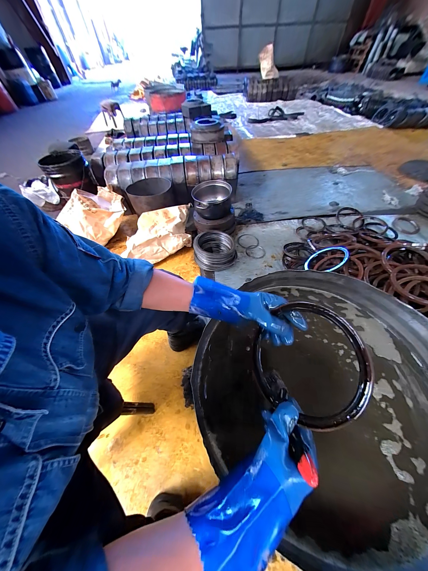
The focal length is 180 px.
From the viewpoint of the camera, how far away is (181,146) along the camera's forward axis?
179.8cm

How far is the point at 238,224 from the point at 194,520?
123.8cm

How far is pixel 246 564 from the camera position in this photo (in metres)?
0.194

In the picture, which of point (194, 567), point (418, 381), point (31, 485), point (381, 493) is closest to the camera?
point (31, 485)

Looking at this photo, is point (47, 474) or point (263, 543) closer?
point (47, 474)

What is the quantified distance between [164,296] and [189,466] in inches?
23.58

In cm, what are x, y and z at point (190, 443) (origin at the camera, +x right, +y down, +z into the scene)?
(-7.8, 53.5, 61.6)

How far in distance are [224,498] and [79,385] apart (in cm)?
24.1

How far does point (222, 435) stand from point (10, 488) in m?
0.334

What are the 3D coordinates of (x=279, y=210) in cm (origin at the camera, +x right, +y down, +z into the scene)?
(50.0, -56.9, 138.8)

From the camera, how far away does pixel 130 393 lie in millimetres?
709

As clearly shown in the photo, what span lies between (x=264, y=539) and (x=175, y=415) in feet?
1.737

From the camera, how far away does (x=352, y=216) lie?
50.42 inches

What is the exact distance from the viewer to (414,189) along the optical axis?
1.644m

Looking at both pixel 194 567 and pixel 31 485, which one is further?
pixel 194 567

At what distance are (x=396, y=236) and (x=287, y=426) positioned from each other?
1.483m

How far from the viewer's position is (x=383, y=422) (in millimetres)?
397

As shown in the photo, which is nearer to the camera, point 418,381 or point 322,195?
point 418,381

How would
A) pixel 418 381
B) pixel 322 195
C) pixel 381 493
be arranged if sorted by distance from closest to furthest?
pixel 381 493
pixel 418 381
pixel 322 195

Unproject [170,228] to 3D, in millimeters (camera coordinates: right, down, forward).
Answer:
(-248, -323, 1030)

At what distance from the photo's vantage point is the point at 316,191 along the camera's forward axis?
1.592m

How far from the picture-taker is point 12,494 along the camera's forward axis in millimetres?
154

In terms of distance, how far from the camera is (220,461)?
0.364 m
